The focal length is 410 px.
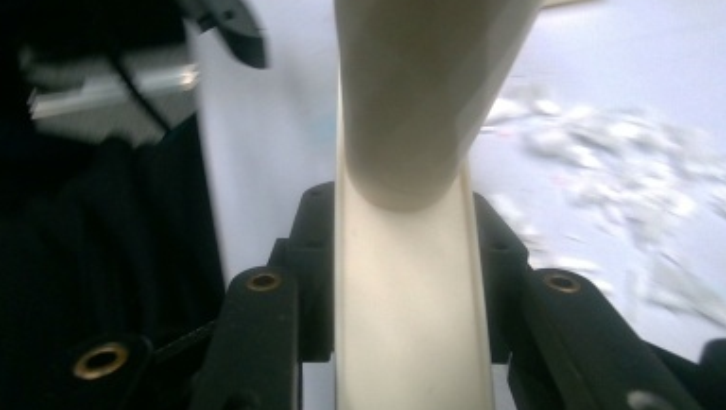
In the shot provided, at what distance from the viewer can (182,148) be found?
330 millimetres

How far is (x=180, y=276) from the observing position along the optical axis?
0.839 feet

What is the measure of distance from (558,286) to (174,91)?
56.15 inches

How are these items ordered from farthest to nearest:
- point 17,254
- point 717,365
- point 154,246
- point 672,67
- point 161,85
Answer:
point 161,85
point 672,67
point 154,246
point 17,254
point 717,365

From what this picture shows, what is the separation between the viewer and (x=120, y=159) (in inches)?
12.40

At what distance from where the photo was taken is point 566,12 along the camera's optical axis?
1.133 feet

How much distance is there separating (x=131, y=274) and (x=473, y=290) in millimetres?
239

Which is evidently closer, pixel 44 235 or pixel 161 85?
pixel 44 235

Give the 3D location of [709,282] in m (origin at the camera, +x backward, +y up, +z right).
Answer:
(-0.213, -0.040, 0.179)

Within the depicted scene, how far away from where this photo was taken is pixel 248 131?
25.9 centimetres

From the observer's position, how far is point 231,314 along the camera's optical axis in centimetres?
6.4

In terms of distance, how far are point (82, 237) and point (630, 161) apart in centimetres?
34.6

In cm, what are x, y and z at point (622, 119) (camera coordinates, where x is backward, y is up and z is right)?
(-27.6, 5.7, 17.4)

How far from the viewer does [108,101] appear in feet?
3.97

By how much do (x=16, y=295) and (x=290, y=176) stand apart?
0.513 ft

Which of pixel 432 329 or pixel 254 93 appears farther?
pixel 254 93

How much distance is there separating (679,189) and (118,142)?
1.302 feet

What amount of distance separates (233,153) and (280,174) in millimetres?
34

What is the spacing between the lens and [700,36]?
333 millimetres

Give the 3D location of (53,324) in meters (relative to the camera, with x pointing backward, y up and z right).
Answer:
(-0.214, -0.063, -0.164)

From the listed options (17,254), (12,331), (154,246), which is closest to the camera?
(12,331)

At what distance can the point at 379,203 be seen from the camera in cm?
8.9

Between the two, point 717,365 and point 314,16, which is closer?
point 717,365
